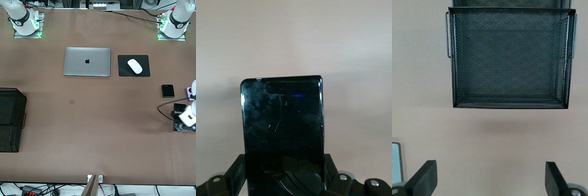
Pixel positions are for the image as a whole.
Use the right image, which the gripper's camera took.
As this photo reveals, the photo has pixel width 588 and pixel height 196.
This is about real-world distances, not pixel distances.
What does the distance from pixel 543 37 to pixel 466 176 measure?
19.12 inches

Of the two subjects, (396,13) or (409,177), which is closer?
(396,13)

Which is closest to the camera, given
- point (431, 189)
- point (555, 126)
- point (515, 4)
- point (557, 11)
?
point (431, 189)

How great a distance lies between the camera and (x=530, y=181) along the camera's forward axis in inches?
23.05

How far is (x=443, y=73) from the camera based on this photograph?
1.768ft

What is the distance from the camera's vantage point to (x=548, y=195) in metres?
0.13

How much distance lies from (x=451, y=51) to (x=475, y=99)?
117 millimetres

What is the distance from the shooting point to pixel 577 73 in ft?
1.68

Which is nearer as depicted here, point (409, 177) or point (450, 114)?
point (450, 114)

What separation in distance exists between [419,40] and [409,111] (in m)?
0.21

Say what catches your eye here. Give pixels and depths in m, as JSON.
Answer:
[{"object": "tray", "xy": [511, 59], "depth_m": 0.516}]

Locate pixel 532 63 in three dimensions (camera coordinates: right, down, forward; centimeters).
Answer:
(12.1, -9.8, 51.3)

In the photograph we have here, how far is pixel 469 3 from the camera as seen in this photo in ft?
1.62

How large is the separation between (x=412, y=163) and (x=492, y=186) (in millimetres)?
264

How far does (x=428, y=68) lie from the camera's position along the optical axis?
539 mm

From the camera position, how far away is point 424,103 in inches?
22.07

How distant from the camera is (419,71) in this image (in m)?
0.54

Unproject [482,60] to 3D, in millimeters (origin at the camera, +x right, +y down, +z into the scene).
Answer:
(-19, -105, 519)
